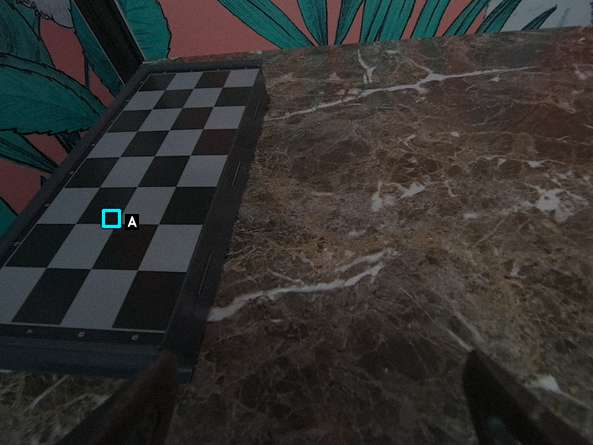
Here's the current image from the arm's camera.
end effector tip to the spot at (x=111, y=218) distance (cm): 15.6
